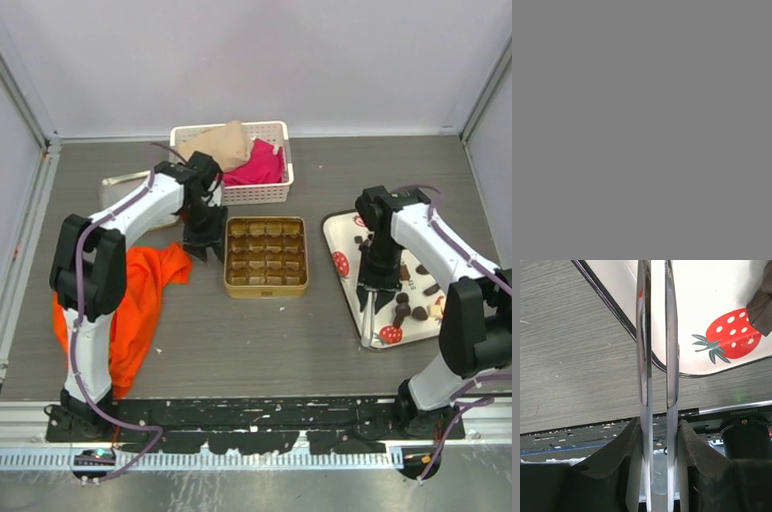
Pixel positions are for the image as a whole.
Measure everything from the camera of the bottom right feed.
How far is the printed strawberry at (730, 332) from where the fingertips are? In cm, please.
approx. 10.4 centimeters
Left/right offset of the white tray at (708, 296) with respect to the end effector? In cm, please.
right 3.6 centimeters
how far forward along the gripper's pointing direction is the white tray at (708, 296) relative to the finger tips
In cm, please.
approx. 8.1 centimeters
